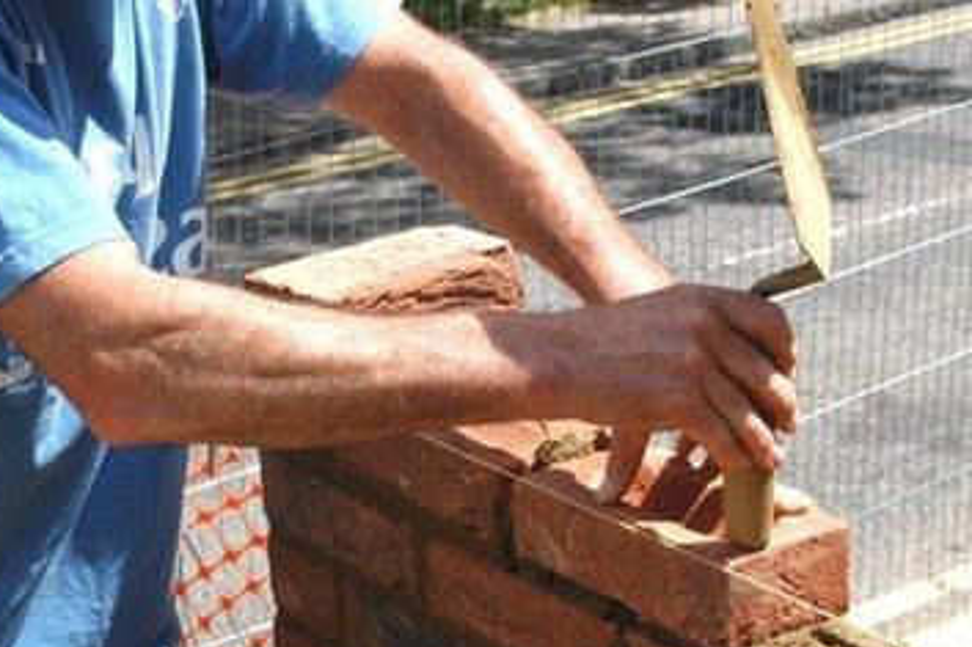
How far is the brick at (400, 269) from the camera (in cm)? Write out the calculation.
Edges: (242, 283), (519, 262)
Physical size ≈ 35.7 cm
Apparent size = √((519 − 242)² + (283 − 262)²) = 278 px
Focal length ≈ 2350 px
Depth = focal length × physical size ÷ apparent size = 2350 × 35.7 ÷ 278 = 301.8 cm
